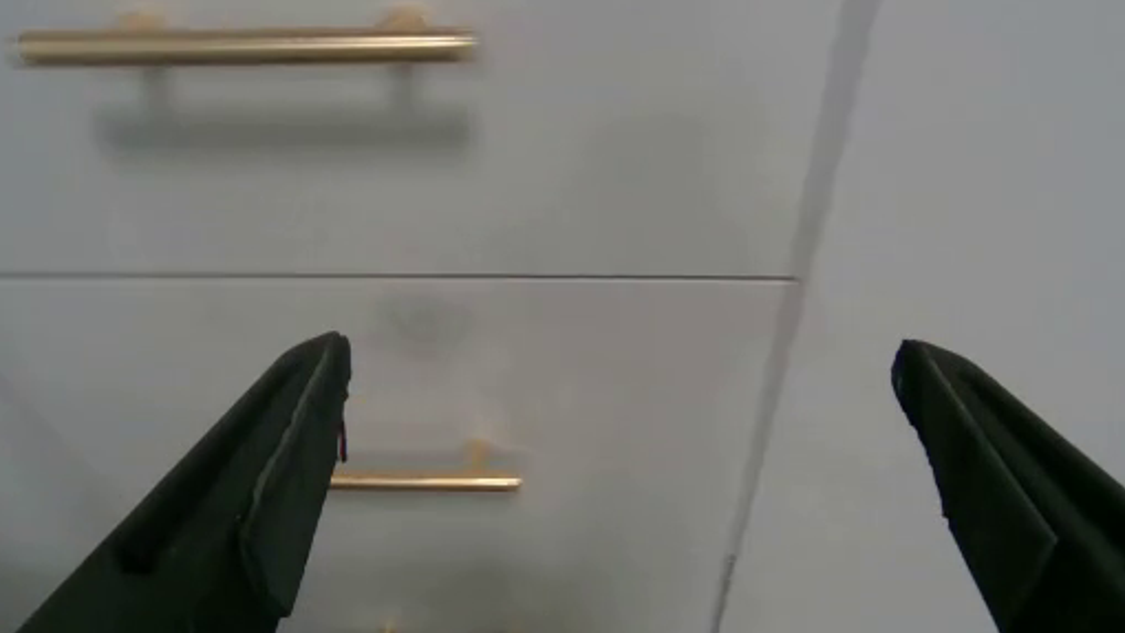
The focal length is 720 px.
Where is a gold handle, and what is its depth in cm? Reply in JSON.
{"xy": [404, 38], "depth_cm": 20.7}
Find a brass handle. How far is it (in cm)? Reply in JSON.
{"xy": [473, 479], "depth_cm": 36.6}
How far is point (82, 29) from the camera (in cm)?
22.2
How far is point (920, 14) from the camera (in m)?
0.211
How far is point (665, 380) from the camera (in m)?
0.322
